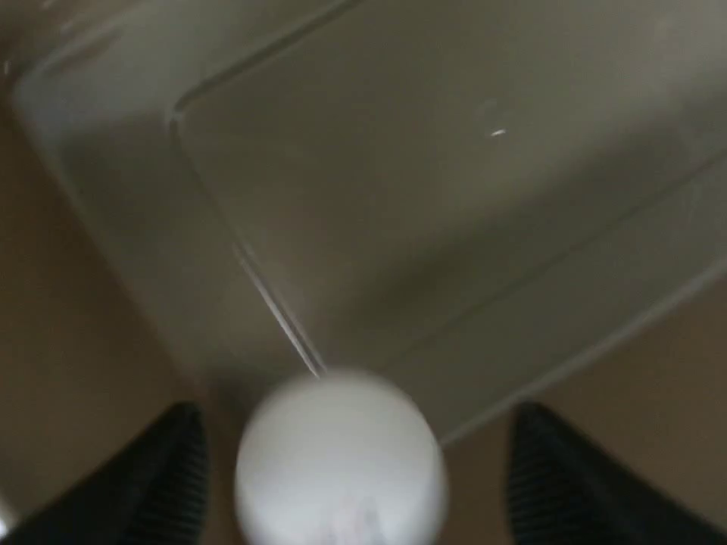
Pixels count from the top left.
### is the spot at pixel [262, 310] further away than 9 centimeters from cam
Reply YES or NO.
YES

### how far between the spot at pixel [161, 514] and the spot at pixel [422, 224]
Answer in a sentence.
I'd say 14.3 centimeters.

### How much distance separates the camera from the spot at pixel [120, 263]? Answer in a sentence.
That's 19.3 centimeters.

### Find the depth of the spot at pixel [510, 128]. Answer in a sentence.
Its depth is about 22.2 centimeters.

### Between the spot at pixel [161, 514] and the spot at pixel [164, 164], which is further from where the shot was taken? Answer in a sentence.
That would be the spot at pixel [164, 164].

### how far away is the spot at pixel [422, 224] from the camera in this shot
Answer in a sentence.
The camera is 21.9 centimeters from the spot at pixel [422, 224].

